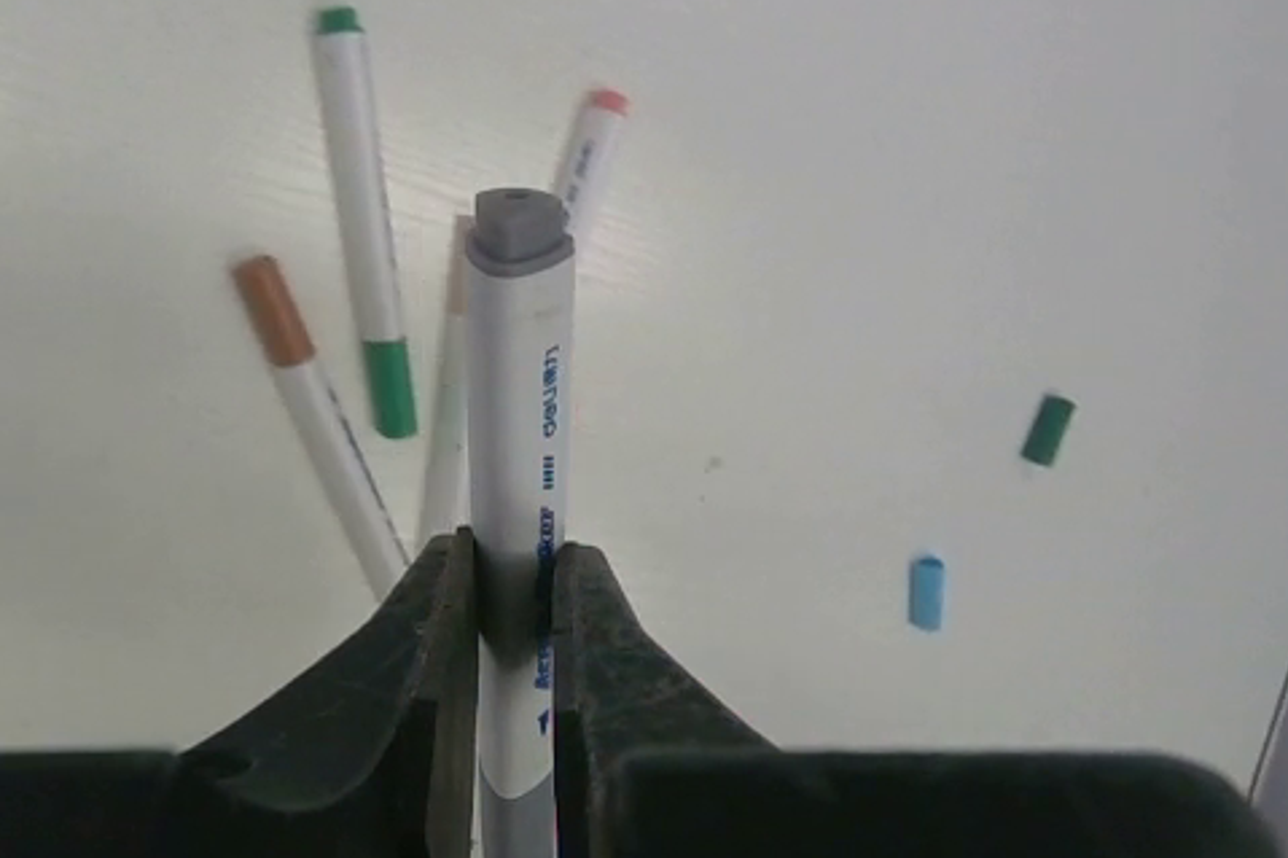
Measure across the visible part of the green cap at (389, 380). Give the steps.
True span ≈ 2.9 cm
Edges: (385, 343), (396, 436)
Span in pixels = sqrt((396 - 385)^2 + (436 - 343)^2) = 94 px
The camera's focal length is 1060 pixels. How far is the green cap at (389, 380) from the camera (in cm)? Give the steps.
Distance = focal length * true span / span in pixels = 1060 * 2.9 / 94 = 32.7 cm
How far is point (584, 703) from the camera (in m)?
0.09
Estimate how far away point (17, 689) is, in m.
0.29
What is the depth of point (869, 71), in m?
0.38
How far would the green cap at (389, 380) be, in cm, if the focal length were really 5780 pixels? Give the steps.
Distance = focal length * true span / span in pixels = 5780 * 2.9 / 94 = 178.3 cm
